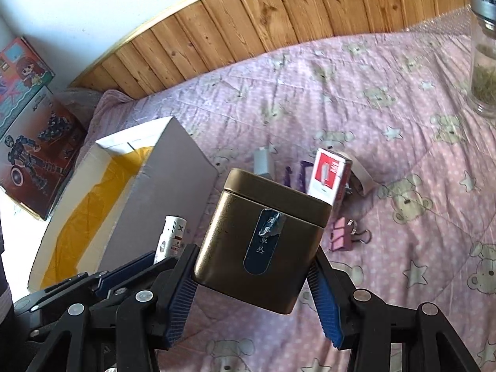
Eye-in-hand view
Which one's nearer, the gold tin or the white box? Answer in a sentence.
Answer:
The gold tin is the nearer one.
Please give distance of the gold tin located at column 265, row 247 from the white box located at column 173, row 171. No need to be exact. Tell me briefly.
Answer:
217 mm or so.
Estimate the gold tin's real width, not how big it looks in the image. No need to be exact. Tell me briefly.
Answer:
About 44 mm, judging by the image.
